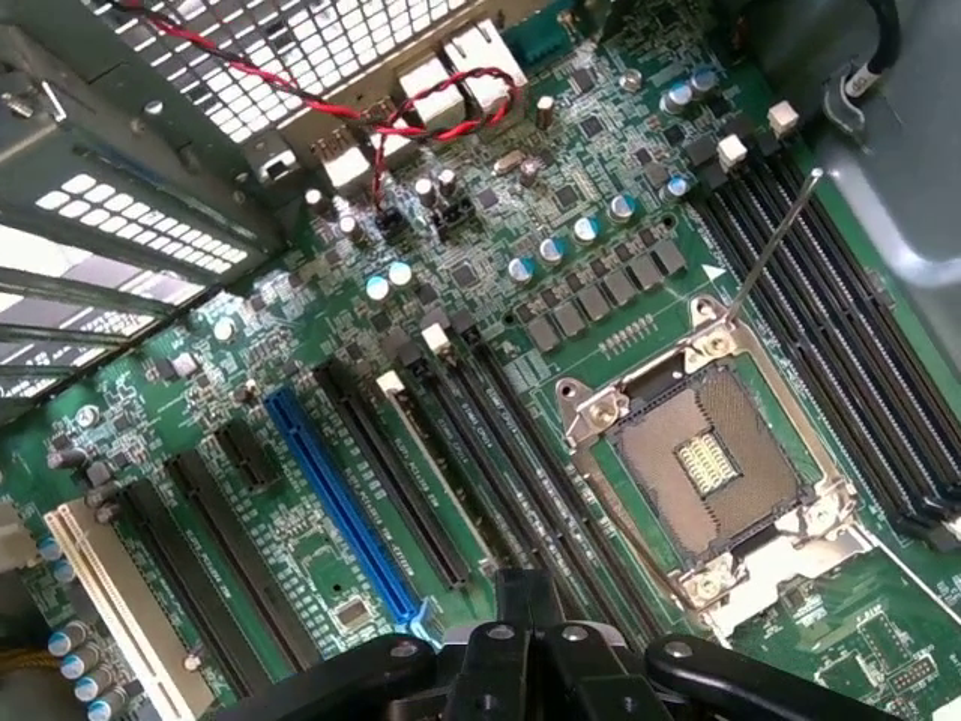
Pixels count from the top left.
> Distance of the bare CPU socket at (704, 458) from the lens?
around 20.8 centimeters
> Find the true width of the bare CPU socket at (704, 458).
around 4.9 centimeters
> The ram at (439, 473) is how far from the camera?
around 20.4 centimeters
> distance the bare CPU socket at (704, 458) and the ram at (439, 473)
around 9.4 centimeters
